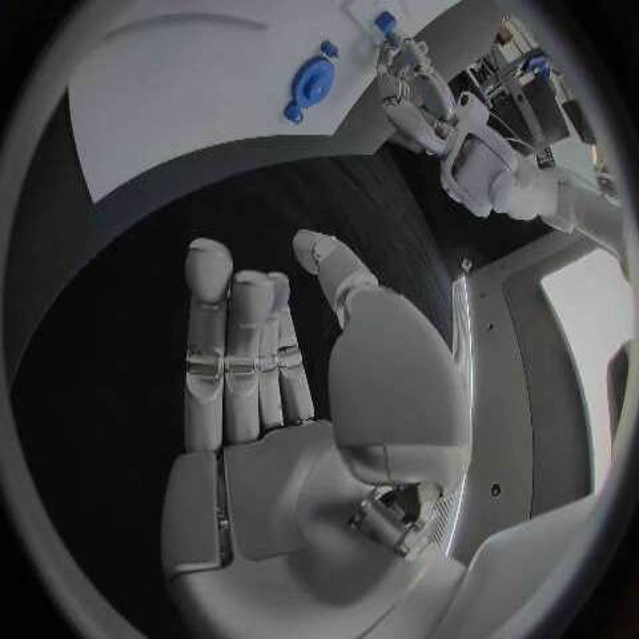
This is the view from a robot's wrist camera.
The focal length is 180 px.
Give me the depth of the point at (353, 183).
The point at (353, 183) sits about 1.29 meters away.
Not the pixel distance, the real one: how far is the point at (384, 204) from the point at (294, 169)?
The distance is about 1.01 meters.
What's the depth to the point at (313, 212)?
Roughly 0.96 meters.
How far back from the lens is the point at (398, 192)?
Looks like 1.93 meters.
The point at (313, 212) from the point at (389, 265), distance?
Roughly 0.71 meters in a straight line.
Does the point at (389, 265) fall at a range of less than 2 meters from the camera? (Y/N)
Y.
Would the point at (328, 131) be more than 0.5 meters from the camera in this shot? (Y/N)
N.
